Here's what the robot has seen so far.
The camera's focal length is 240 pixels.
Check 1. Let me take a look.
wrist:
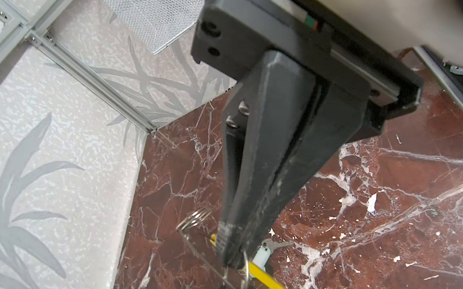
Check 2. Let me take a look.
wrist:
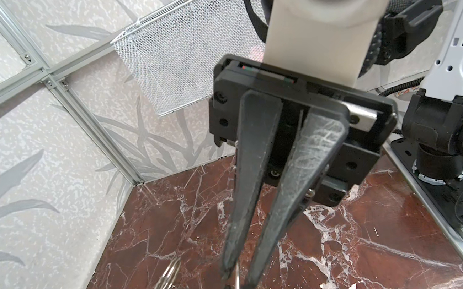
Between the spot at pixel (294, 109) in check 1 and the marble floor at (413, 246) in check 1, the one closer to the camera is the spot at pixel (294, 109) in check 1.
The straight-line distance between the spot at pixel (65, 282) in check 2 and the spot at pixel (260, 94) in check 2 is 26.0 in.
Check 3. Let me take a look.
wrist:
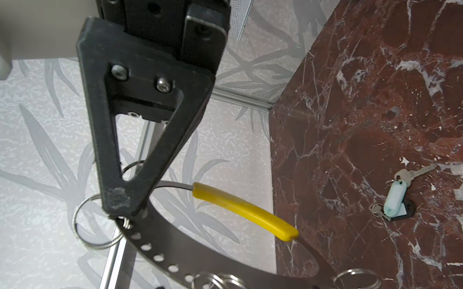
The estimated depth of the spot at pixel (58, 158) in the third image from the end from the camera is 22.9 in.
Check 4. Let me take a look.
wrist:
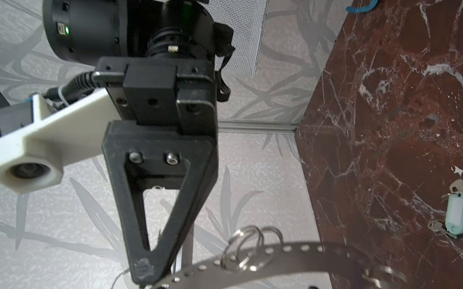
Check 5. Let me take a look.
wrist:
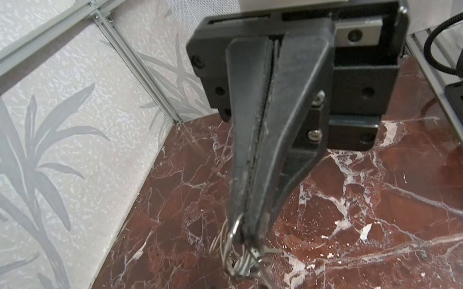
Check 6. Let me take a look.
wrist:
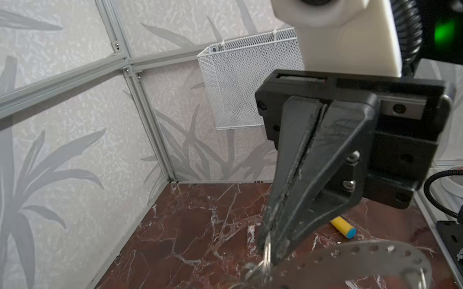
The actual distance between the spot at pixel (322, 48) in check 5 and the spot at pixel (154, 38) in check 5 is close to 29.1 in.
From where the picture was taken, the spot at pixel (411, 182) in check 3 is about 11.9 in away.
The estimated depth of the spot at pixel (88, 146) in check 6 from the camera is 23.7 in.
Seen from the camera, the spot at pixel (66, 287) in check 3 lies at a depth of 19.2 in.
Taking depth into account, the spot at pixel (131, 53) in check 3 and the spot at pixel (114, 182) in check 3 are 2.3 in apart.
